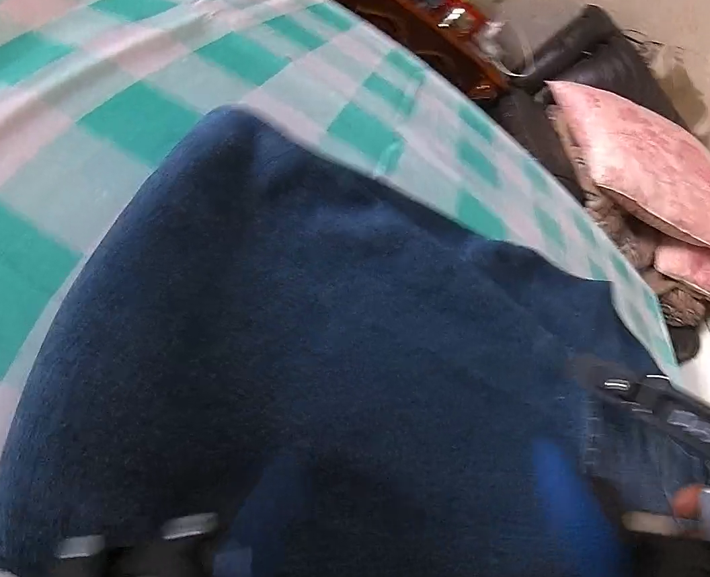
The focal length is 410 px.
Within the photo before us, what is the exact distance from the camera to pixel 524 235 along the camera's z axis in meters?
0.36

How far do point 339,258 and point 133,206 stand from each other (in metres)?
0.09

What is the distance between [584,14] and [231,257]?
4.858 feet

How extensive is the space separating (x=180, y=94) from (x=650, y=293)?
0.79 m

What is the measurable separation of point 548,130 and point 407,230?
2.951 ft

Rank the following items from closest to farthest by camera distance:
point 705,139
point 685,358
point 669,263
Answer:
point 669,263
point 685,358
point 705,139

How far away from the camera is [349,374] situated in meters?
0.16

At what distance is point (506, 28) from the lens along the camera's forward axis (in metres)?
1.08

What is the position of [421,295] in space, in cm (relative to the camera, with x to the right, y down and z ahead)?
(3.2, 0.3, 19.6)

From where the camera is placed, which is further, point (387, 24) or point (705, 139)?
point (705, 139)

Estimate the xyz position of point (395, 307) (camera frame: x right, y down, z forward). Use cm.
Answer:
(1.8, 0.9, 18.7)

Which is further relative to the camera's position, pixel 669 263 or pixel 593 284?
pixel 669 263

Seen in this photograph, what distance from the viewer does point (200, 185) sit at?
0.16 m

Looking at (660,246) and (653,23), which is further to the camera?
(653,23)

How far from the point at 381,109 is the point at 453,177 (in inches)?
3.40

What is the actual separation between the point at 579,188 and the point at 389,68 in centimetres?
56.6

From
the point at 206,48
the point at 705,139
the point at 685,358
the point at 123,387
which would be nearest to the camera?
the point at 123,387

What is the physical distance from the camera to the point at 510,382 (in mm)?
203

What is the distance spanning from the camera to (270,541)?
109 mm

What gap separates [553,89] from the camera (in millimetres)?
1000

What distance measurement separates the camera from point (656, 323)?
561 mm

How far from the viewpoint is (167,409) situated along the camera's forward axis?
0.376 feet

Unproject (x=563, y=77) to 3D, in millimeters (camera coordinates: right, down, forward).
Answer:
(606, -683, 1047)
